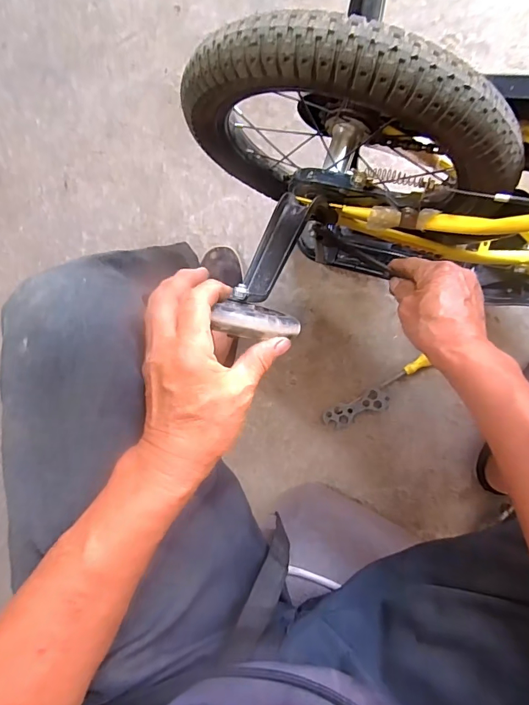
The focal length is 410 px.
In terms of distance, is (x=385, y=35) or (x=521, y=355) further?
(x=521, y=355)

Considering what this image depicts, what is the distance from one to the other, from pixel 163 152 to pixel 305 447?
0.63m

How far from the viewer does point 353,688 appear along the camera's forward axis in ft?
0.88

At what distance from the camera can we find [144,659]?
0.31m

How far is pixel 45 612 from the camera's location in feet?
0.79

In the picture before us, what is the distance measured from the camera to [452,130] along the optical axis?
0.29m

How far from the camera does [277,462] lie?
2.495 feet

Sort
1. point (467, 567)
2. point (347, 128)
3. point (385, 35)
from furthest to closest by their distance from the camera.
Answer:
point (347, 128) > point (467, 567) > point (385, 35)

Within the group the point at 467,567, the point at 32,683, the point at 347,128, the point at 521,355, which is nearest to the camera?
the point at 32,683

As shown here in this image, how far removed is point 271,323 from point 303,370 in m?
0.45

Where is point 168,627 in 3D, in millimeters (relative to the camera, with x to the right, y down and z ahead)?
(-74, 213, 318)

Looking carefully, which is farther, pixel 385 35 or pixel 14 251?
pixel 14 251

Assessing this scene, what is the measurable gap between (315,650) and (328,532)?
7.96 inches

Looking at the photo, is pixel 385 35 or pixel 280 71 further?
pixel 280 71

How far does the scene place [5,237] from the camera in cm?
85.9

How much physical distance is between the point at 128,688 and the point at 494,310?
2.329ft

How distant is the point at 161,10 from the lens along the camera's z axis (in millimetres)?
779

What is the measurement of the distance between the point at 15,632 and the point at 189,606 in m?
0.14

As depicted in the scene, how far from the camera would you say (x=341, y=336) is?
740 mm

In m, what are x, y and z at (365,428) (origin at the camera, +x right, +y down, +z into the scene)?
(0.182, 0.137, 0.736)

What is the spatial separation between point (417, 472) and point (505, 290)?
1.111 ft

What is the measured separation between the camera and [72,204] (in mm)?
826

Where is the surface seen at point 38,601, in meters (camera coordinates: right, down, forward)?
(-0.135, 0.149, 0.245)
